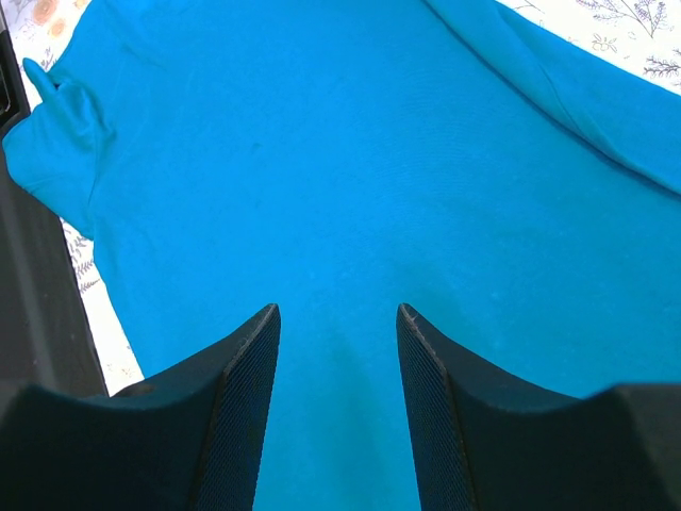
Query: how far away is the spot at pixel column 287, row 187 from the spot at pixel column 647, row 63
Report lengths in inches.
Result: Around 9.4 inches
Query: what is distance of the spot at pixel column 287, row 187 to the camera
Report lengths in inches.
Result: Around 12.2 inches
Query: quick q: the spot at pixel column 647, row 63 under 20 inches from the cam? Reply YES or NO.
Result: YES
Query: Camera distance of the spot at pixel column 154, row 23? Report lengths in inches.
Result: Around 15.4 inches
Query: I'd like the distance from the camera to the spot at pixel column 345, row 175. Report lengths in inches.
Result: Around 11.7 inches
